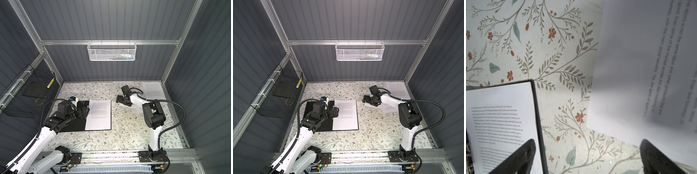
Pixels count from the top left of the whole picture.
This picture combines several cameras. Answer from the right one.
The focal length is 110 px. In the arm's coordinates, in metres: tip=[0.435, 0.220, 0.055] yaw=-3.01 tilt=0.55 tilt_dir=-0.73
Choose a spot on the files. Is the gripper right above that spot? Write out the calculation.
Files: pixel (500, 115)
Spot straight below the gripper: (599, 126)
Offset right in the image ≈ -0.193 m
Offset up in the image ≈ -0.009 m (as if seen from straight overhead; perspective puts the point's pixel above the landing spot)
Image right, in the arm's axes = (cos(yaw), sin(yaw)) = (cos(-3.01), sin(-3.01)) = (-0.991, -0.131)
Image up, in the arm's axes = (-sin(yaw), cos(yaw)) = (0.131, -0.991)
Move = offset right × image right + offset up × image up = -0.193 × (-0.991, -0.131) + (-0.009) × (0.131, -0.991) = (0.190, 0.034) m
Target = tip + move = (0.435, 0.220) + (0.190, 0.034) = (0.625, 0.254) m
Distance to move = √(0.190² + 0.034²) = 0.193 m
Lined up (within 0.02 m)? 0.193 ≥ 0.02, so no
